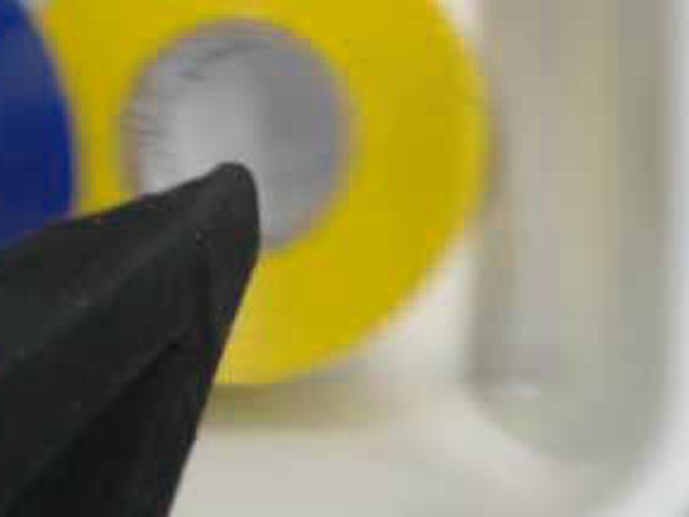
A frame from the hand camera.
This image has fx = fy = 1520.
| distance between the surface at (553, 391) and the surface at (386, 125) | 5.1 cm |
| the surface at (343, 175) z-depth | 23.0 cm |
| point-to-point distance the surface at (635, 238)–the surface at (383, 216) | 3.8 cm |
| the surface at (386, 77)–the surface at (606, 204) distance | 3.9 cm |
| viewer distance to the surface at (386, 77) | 22.7 cm |
